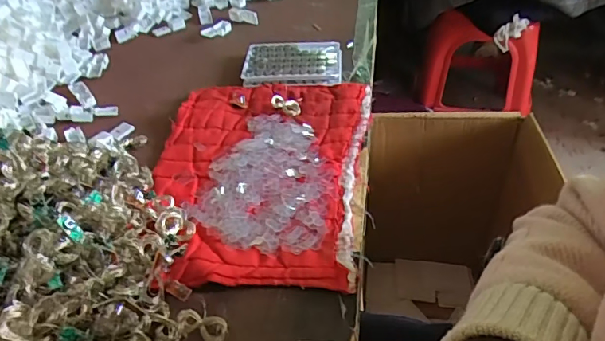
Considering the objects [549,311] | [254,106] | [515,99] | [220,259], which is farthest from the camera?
[515,99]

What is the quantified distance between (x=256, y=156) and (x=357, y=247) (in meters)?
0.154

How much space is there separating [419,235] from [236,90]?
0.731 metres

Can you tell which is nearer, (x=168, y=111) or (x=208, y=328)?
(x=208, y=328)

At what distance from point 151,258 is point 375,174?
728mm

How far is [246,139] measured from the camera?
0.520 metres

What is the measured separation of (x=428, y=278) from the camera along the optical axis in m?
1.222

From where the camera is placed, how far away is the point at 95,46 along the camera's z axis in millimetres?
746

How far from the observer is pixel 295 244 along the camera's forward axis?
1.345 feet

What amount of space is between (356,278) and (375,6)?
1.776ft

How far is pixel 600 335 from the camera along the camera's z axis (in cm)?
21.0

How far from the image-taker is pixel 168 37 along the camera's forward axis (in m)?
0.762

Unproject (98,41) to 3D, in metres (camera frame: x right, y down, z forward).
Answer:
(-0.332, -0.210, 0.749)

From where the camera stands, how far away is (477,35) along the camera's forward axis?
1.349 meters

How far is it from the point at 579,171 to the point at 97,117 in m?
1.502

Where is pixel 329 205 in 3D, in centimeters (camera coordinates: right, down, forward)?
(2.6, 3.4, 44.1)

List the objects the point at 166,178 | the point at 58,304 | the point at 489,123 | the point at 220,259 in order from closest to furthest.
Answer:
the point at 58,304 < the point at 220,259 < the point at 166,178 < the point at 489,123

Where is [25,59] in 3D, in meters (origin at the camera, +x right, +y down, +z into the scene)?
(-0.381, -0.153, 0.634)

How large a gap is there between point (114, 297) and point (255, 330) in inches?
4.24

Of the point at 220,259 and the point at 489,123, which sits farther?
the point at 489,123

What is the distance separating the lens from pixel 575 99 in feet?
5.745

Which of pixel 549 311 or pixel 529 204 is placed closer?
pixel 549 311

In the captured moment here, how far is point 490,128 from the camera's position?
0.912 meters
